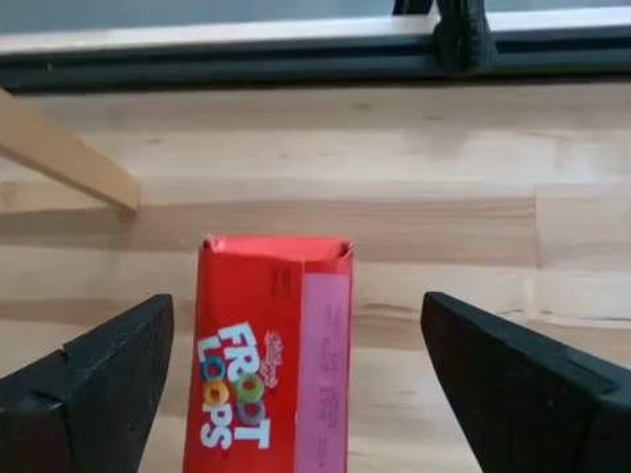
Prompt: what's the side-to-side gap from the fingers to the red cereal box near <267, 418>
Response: 0.9 centimeters left

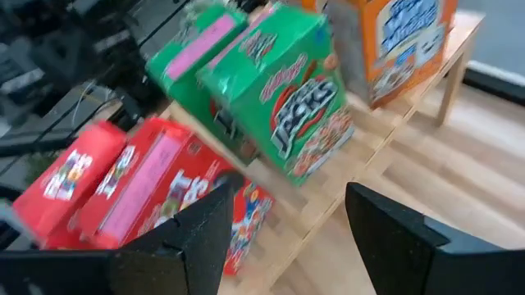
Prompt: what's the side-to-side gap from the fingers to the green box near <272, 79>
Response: 0.8 centimeters left

